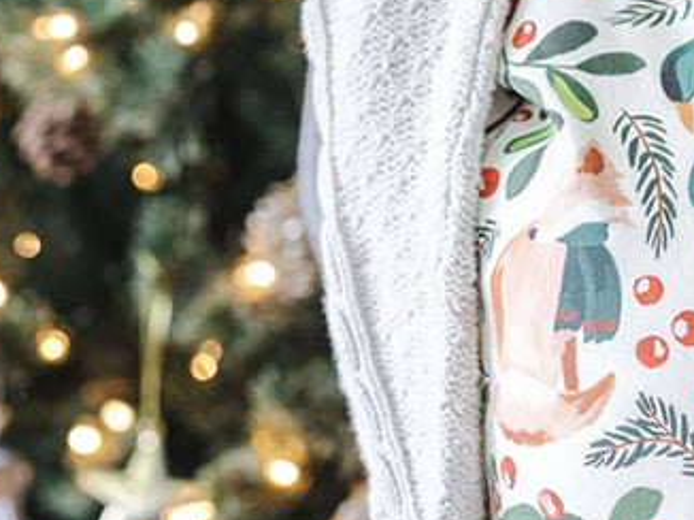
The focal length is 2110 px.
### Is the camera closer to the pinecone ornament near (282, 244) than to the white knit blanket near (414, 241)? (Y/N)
N

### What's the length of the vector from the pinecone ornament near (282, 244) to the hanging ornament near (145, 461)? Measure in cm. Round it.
Estimated: 17 cm.

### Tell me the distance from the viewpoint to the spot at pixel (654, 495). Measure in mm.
I'd estimate 876 mm.

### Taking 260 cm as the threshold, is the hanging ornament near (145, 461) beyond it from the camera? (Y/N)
N

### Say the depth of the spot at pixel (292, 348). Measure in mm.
It's about 1424 mm away.

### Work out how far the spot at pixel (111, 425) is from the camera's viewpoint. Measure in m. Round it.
The depth is 1.42 m.

